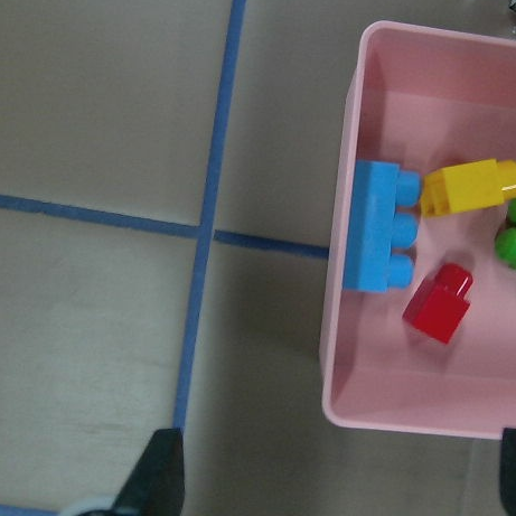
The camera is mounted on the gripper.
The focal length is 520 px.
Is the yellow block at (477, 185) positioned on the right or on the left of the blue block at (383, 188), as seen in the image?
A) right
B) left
A
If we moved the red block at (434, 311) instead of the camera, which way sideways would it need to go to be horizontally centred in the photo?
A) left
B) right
A
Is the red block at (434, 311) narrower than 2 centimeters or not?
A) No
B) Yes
A
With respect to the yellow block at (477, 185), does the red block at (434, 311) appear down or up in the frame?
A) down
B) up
A
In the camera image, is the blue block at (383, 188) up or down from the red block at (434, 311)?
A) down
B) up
B
